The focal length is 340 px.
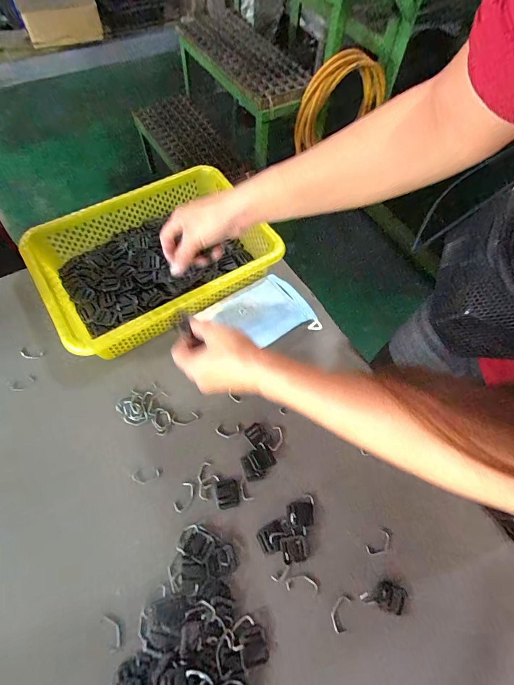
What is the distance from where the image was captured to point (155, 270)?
1.864 feet

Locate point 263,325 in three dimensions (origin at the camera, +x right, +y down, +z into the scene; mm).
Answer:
(10, -28, 534)

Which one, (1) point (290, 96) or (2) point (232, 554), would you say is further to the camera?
(1) point (290, 96)

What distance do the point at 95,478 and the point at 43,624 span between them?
157 millimetres

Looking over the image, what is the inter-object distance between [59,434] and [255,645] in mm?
368

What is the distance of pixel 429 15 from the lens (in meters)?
1.079

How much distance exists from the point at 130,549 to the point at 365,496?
30.9 centimetres

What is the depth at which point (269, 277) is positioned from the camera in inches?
22.96

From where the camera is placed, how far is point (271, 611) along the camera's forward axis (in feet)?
1.282

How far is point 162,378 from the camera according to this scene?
0.515 meters

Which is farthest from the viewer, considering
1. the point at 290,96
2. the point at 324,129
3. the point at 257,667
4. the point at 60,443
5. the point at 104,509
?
the point at 324,129

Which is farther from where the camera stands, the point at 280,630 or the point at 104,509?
the point at 104,509

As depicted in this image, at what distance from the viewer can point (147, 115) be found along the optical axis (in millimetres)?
1351

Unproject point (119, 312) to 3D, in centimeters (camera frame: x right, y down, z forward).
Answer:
(-22.1, -4.9, 53.9)

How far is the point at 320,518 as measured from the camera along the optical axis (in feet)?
1.437

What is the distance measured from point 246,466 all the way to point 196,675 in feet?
0.709

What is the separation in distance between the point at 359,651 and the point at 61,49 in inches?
108.80

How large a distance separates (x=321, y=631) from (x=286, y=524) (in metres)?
0.114

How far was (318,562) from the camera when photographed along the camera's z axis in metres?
0.415

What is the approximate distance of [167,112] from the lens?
1374mm

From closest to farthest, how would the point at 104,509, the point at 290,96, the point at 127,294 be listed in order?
the point at 104,509 < the point at 127,294 < the point at 290,96

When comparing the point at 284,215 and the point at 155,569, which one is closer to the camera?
the point at 284,215

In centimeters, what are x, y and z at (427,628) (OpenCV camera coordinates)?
(20.1, 33.7, 39.6)
